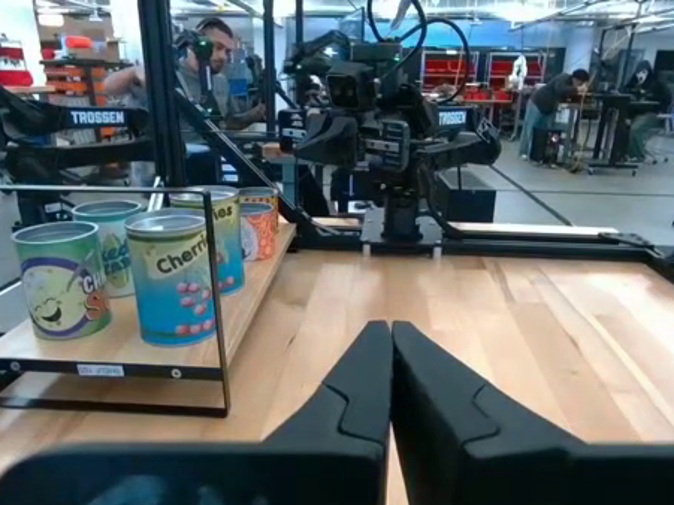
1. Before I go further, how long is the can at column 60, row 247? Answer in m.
0.100
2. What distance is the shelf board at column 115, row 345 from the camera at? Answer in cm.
39.6
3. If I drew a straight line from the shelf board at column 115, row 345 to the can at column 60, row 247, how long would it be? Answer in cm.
9.0
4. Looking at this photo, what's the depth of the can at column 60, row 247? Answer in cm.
38.0
